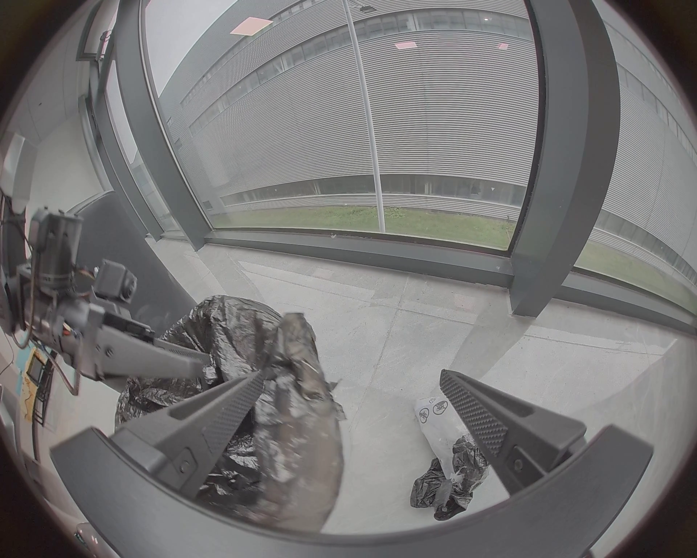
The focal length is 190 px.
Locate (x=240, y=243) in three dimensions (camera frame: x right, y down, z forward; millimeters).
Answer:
(-502, -168, 794)

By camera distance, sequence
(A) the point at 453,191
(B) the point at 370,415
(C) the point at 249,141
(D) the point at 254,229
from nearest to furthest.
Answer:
1. (B) the point at 370,415
2. (A) the point at 453,191
3. (C) the point at 249,141
4. (D) the point at 254,229

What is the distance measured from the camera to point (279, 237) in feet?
2.261

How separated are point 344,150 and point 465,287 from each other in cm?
45.6

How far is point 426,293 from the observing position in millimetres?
434

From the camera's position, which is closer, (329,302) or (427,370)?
(427,370)

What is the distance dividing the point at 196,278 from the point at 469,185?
105.3 centimetres

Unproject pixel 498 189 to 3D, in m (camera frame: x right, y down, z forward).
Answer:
(0.334, -0.203, 0.325)

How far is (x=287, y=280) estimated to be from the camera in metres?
0.568

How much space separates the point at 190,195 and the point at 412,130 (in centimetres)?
113.5

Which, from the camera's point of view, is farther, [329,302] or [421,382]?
[329,302]

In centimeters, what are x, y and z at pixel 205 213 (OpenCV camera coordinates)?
(-82.8, -38.6, 89.6)

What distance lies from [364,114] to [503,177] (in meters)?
0.338

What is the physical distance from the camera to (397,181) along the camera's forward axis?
426mm

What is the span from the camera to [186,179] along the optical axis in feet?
2.460

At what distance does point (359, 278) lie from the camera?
515 millimetres

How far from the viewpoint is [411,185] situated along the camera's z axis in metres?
0.419

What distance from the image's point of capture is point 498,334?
31.8 centimetres

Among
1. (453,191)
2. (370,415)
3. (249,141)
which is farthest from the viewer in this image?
(249,141)

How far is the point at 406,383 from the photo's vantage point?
0.994ft

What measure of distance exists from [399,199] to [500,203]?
24.7cm

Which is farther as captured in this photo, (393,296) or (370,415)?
(393,296)

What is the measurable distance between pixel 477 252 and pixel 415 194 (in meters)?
0.220
